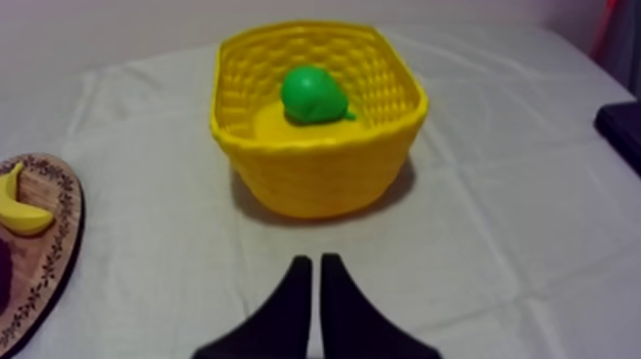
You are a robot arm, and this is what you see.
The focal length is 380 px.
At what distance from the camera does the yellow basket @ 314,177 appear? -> Approx. 28.6 cm
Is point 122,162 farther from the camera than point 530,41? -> No
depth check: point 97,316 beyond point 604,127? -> No
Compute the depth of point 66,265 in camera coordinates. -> Approx. 29.3 cm
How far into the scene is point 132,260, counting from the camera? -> Approx. 31.1 cm
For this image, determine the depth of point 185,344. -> Approx. 25.9 cm
